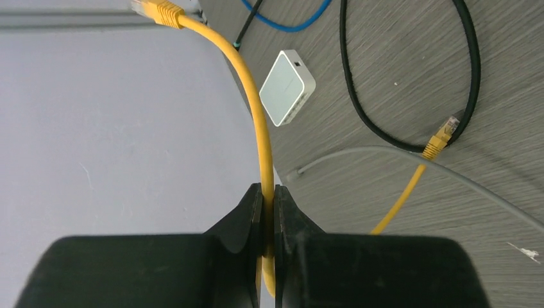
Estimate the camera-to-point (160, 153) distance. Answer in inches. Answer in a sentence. In camera coordinates, point (160, 153) has a depth of 20.5 inches.
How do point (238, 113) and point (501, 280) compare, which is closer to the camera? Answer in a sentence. Depth-wise, of point (238, 113) and point (501, 280), the nearer is point (501, 280).
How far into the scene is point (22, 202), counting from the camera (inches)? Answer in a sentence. The depth of point (22, 202) is 16.1 inches.
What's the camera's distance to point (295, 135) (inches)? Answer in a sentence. The range from the camera to point (295, 135) is 17.8 inches.
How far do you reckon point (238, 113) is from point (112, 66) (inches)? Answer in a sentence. A straight line from point (238, 113) to point (112, 66) would be 10.4 inches long.
